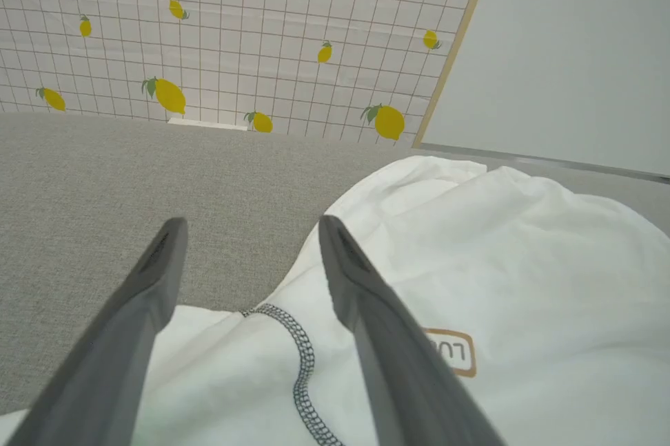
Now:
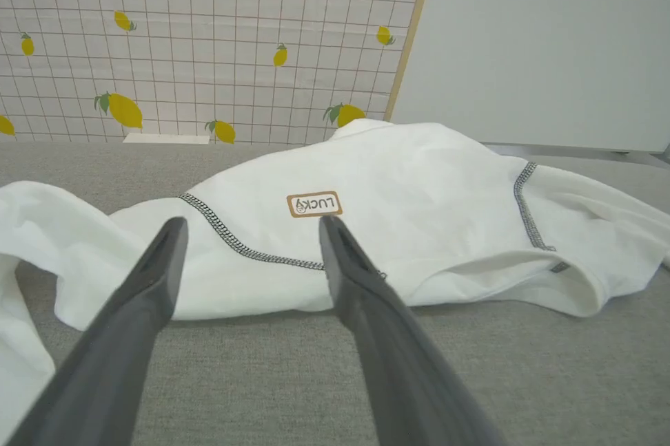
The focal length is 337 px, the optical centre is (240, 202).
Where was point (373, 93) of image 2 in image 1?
[413, 96]
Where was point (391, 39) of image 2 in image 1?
[438, 44]
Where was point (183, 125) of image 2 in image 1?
[223, 114]
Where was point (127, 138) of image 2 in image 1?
[170, 122]
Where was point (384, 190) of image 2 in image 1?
[425, 185]
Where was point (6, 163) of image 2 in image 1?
[79, 133]
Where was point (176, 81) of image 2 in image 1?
[221, 71]
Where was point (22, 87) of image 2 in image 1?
[76, 66]
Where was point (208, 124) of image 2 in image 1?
[247, 115]
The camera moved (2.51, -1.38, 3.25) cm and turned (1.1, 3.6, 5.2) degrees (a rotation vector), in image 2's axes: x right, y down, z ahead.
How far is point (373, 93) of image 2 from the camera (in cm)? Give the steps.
Same point in image 1: (413, 96)
Lens distortion: small
Without the rotation = (413, 96) rotated by (-1.1, -3.6, -5.2) degrees = (377, 92)
Shift in x = 377 - 373 = 4 px, too small to triangulate
Depth ≈ 84.8 cm
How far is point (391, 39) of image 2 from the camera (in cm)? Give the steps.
Same point in image 1: (438, 44)
Lens distortion: small
Without the rotation = (438, 44) rotated by (-1.1, -3.6, -5.2) degrees = (395, 41)
Shift in x = 395 - 391 = 4 px, too small to triangulate
Depth ≈ 77.4 cm
